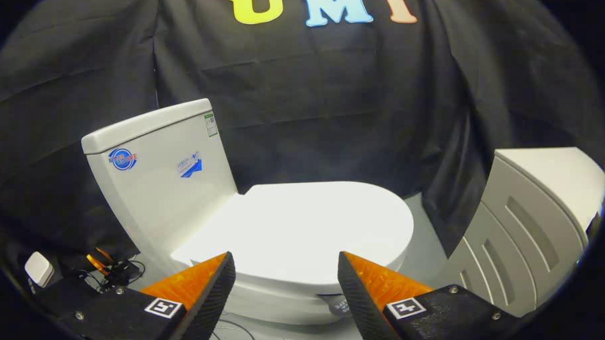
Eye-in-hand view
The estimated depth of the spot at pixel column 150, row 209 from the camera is 322 mm.
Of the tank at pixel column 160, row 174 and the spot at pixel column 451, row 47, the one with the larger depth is the spot at pixel column 451, row 47.
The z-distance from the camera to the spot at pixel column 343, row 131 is 1070 mm.
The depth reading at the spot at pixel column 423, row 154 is 1115 mm.
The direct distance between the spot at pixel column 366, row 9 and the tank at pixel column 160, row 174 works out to 1266 mm.
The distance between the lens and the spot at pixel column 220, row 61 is 980 mm.
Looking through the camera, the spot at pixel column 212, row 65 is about 984 mm away.
